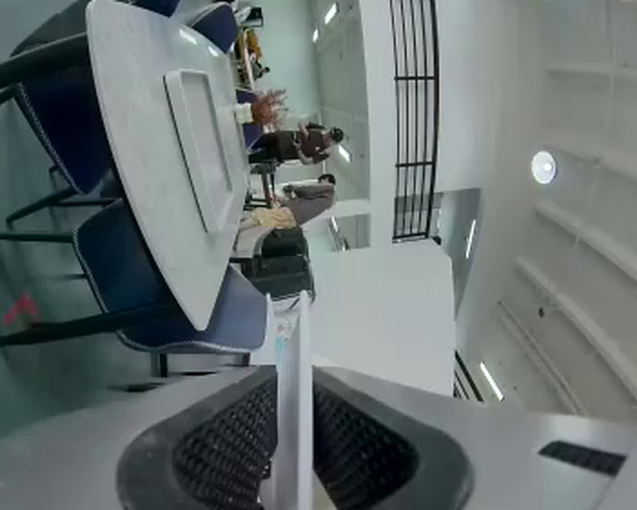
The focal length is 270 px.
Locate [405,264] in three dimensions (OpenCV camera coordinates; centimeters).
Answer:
(144.0, 16.0, 451.5)

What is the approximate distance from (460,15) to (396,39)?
1.155 m

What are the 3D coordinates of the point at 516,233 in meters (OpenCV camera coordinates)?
(4.129, -0.383, 5.186)

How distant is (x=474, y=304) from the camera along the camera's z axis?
20.377 feet

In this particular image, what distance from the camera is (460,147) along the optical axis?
446.4 cm

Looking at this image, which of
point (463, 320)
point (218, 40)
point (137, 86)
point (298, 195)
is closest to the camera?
point (137, 86)

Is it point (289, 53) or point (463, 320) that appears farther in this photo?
point (463, 320)

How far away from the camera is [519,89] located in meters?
3.775

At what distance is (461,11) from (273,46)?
162.53 inches

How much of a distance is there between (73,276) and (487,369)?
26.390 ft

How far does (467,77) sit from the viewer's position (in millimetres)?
3771

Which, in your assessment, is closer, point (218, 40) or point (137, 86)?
point (137, 86)

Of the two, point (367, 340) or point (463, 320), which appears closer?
point (367, 340)

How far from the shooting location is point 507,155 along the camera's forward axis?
441.8 centimetres

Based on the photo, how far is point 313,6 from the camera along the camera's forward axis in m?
4.840

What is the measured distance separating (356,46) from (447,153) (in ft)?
7.906

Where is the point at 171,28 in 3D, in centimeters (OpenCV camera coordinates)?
(-31.3, -50.0, 43.5)

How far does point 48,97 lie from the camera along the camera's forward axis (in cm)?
36.5

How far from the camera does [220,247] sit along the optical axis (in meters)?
0.718

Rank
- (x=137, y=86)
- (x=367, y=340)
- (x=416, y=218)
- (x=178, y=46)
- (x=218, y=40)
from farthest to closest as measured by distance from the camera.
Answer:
(x=416, y=218) > (x=367, y=340) > (x=218, y=40) > (x=178, y=46) > (x=137, y=86)

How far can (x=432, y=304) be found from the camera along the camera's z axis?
4.013 meters

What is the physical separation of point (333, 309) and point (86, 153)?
11.762 ft

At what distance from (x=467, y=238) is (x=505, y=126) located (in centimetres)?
252.9
